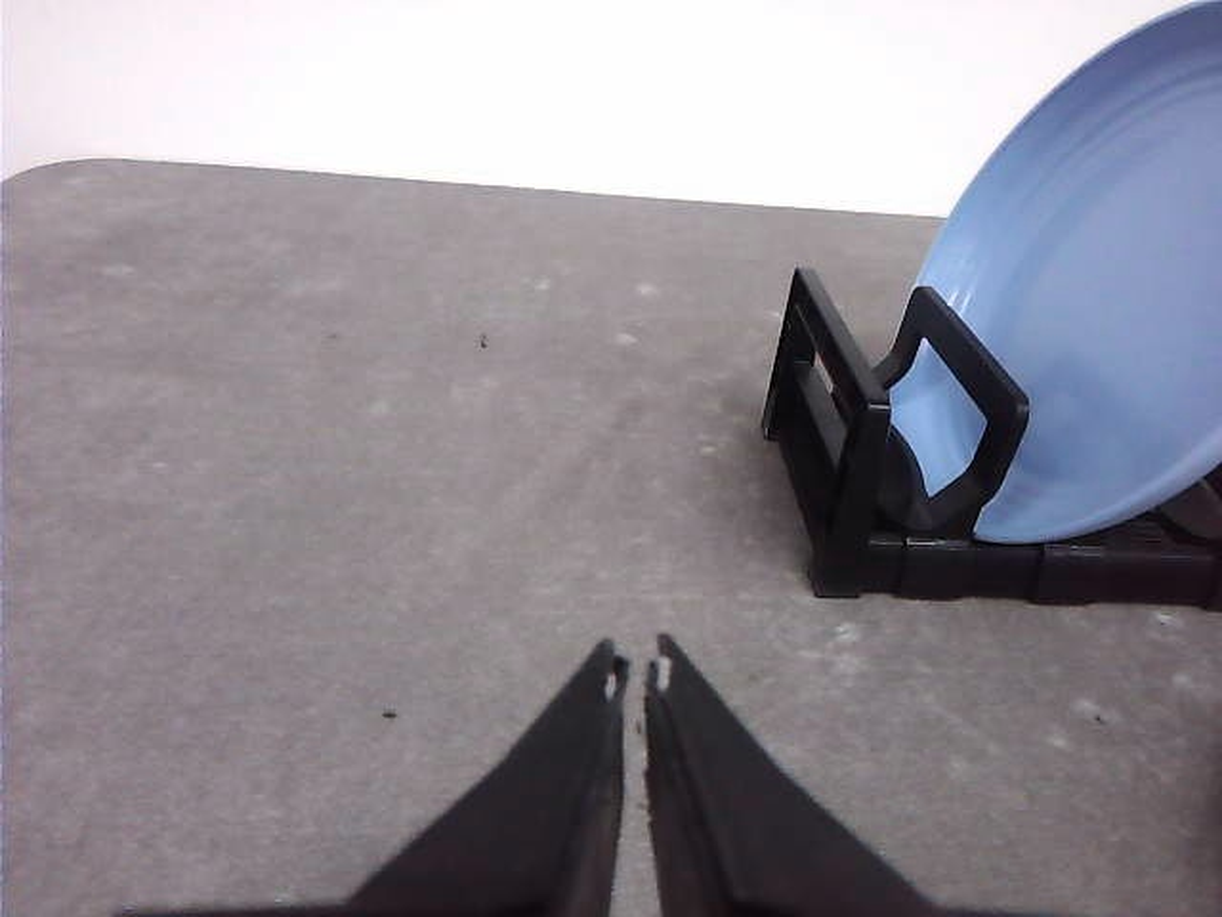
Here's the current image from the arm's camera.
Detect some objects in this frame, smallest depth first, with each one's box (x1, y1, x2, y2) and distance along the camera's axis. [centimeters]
1. black dish rack: [762, 267, 1222, 609], 32.1 cm
2. blue plate: [892, 2, 1222, 543], 35.7 cm

